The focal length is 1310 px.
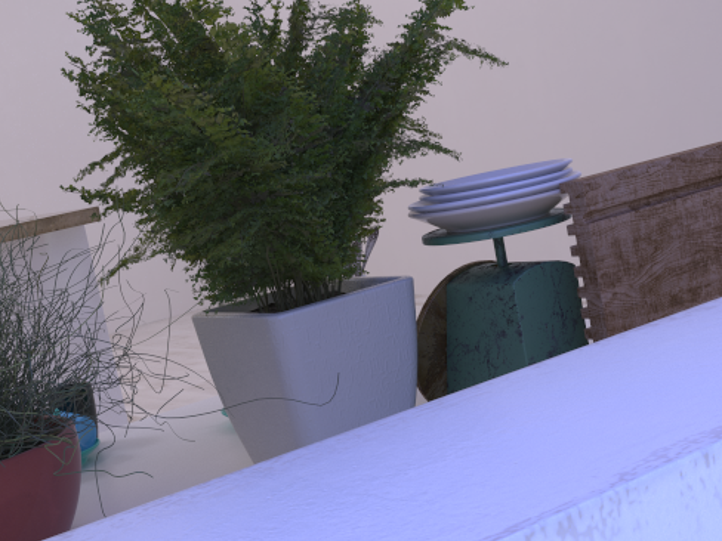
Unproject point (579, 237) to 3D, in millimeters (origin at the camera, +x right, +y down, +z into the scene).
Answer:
(191, -29, 1165)

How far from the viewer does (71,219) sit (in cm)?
386

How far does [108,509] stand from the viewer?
1273 mm

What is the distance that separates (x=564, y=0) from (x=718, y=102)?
866 millimetres

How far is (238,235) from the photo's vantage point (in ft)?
3.72

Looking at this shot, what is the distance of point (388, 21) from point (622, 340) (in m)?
5.95

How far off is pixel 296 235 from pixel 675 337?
0.51 meters

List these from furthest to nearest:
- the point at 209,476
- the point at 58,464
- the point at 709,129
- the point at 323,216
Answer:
the point at 709,129 > the point at 209,476 > the point at 323,216 > the point at 58,464

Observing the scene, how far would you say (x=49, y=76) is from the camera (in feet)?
24.5

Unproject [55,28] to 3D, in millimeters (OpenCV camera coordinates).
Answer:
(-1747, -1381, 7488)

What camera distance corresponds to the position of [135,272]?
7748mm

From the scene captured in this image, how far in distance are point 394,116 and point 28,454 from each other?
0.44 metres

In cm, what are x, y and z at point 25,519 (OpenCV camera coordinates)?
(-28, 21, 108)

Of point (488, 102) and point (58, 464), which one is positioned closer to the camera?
point (58, 464)

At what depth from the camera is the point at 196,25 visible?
1.09 meters

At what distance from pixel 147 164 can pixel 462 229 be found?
0.30 meters

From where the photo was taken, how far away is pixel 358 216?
1183 millimetres

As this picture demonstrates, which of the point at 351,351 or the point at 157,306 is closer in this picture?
the point at 351,351

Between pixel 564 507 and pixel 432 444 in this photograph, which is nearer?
pixel 564 507

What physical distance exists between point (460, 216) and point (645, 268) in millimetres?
175

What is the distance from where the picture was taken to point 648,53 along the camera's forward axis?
17.3ft

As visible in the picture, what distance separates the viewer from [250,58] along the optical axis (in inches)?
42.0

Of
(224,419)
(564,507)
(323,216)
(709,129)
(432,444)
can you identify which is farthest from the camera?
(709,129)
